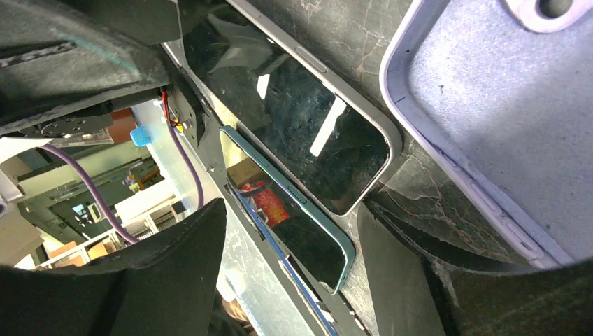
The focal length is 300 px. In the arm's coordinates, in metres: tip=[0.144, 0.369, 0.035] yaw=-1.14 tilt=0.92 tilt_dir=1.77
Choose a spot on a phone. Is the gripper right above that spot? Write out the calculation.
Phone: pixel (303, 230)
Going straight down, the gripper lands at: (323, 185)
Gap right in the picture ≈ -0.017 m
Gap up in the picture ≈ -0.057 m
Picture right, in the arm's axes = (cos(yaw), sin(yaw)) = (cos(-1.14), sin(-1.14)) = (0.418, -0.909)
Picture up, in the arm's axes = (-sin(yaw), cos(yaw)) = (0.909, 0.418)
Move = gap right * picture right + gap up * picture up = -0.017 * (0.418, -0.909) + (-0.057) * (0.909, 0.418) = (-0.059, -0.008) m
Goal = tip + move = (0.144, 0.369) + (-0.059, -0.008) = (0.085, 0.361) m
Distance to move = sqrt((-0.059)^2 + (-0.008)^2) = 0.060 m
Lined up (within 0.02 m)? 0.060 >= 0.02, so no
